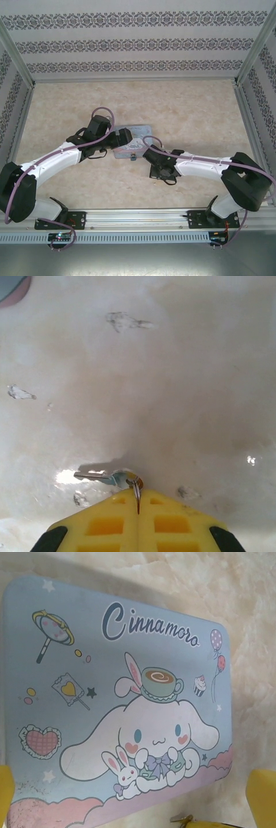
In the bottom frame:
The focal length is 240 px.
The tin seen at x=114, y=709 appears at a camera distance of 5 inches.
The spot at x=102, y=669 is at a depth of 5 inches.
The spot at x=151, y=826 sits 10 inches from the camera.
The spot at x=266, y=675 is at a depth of 16 inches.
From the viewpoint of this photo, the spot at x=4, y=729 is 4 inches away.
